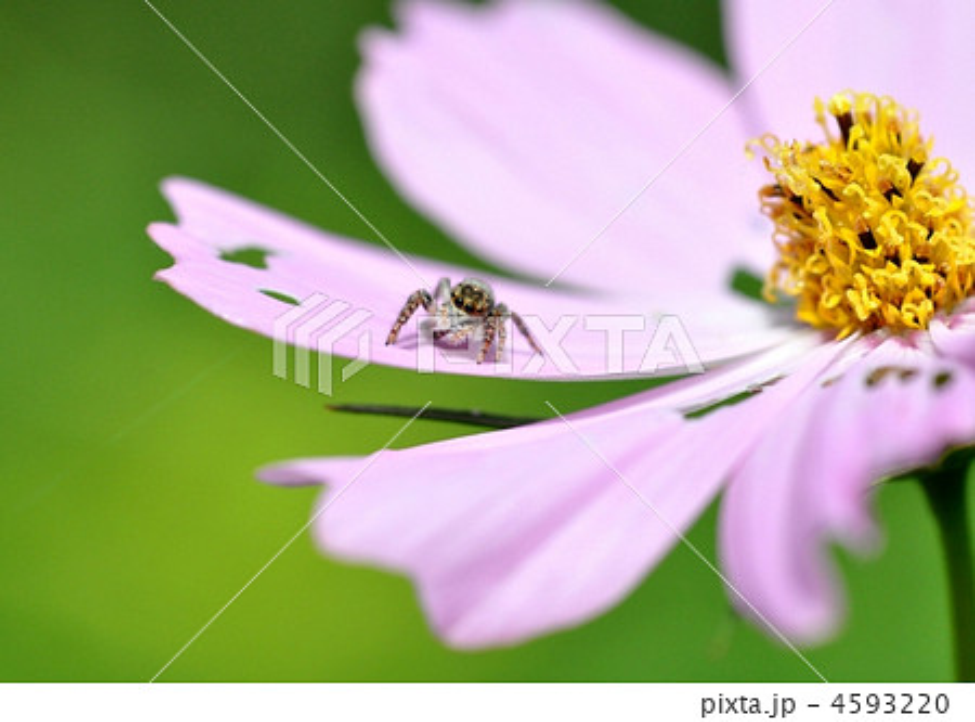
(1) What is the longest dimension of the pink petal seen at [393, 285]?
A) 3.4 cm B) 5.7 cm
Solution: A)
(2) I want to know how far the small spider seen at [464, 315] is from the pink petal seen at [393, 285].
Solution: 0.8 cm.
